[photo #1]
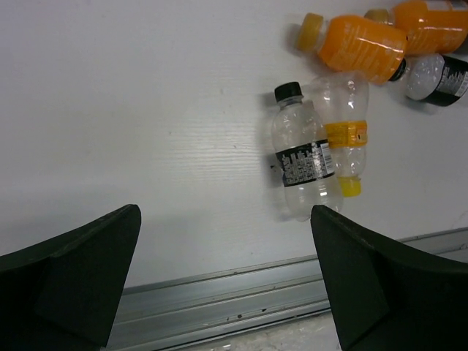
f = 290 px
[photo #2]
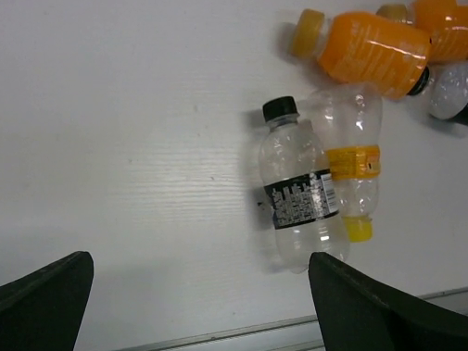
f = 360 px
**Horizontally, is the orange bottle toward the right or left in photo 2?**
right

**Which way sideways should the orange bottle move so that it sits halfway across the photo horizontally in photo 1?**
left

